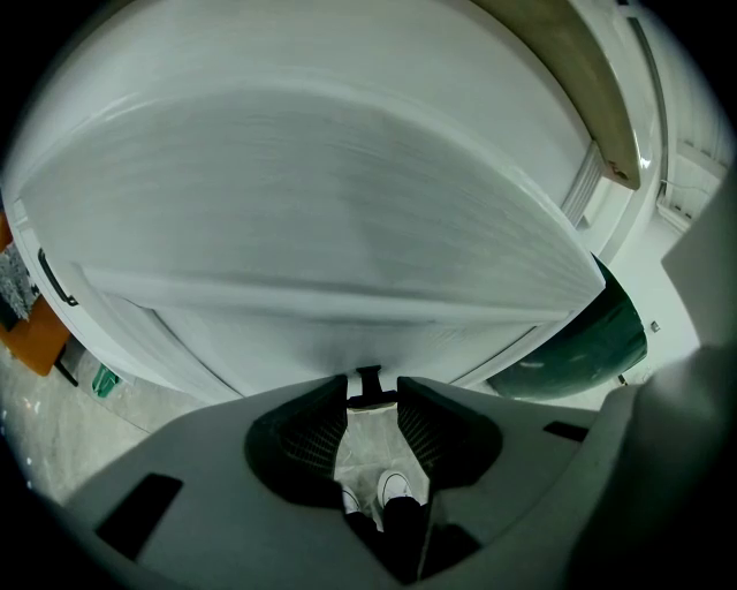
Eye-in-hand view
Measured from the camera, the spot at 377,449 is 40 centimetres away.
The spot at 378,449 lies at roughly 40 centimetres from the camera.
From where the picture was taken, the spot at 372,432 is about 43 centimetres away.
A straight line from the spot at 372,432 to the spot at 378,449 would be 5 centimetres long.
